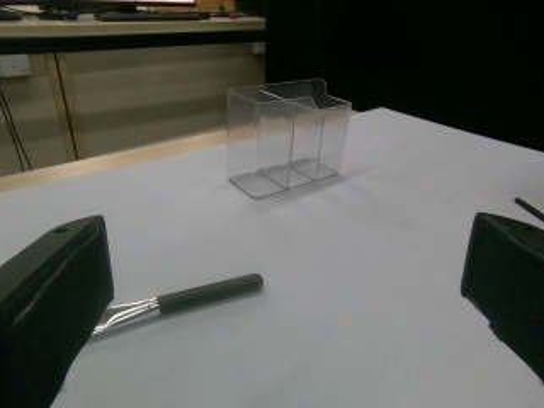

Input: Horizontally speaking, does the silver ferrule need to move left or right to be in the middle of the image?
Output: Right
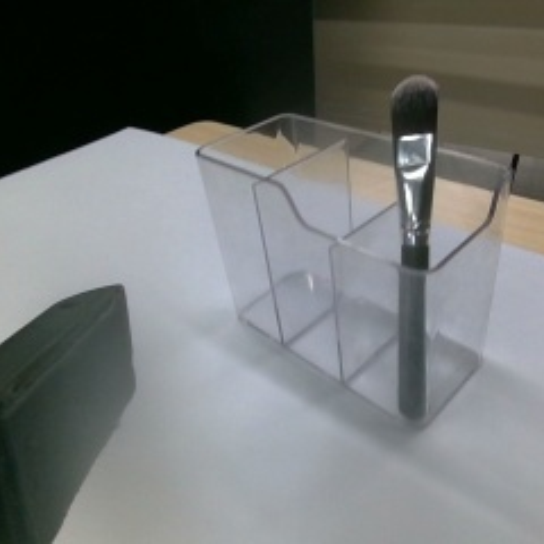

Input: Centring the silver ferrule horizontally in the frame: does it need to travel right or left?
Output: Left
